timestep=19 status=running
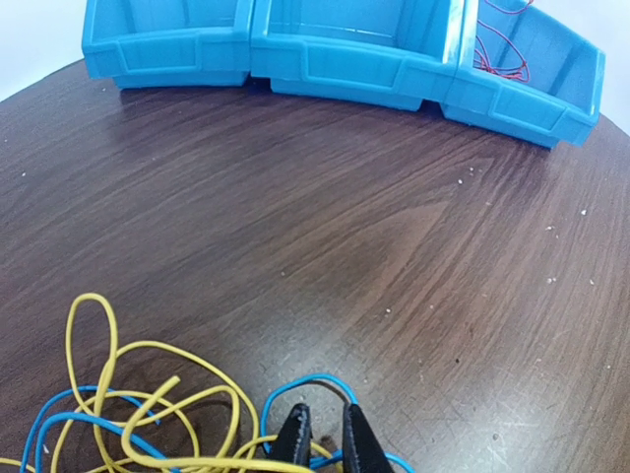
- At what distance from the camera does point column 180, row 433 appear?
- 108mm
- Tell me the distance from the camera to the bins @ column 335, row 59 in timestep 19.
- 215mm
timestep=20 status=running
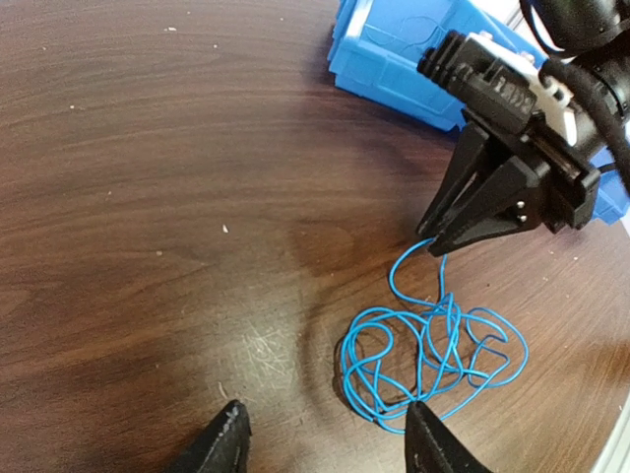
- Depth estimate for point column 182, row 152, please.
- 190mm
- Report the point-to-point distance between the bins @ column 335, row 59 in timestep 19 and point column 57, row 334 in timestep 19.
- 244mm
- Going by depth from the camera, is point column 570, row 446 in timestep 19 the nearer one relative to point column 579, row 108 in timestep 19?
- Yes
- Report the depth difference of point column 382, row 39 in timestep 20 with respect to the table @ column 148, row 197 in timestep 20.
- 217mm
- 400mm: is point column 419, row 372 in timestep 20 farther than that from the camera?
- No
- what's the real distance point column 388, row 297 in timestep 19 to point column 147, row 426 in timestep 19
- 123mm
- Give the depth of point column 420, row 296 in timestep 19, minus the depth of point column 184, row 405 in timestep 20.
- 31mm
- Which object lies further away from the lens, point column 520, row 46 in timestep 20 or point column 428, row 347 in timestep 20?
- Point column 520, row 46 in timestep 20
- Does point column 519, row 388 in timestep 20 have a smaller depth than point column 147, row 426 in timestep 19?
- No
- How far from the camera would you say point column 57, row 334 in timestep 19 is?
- 121mm
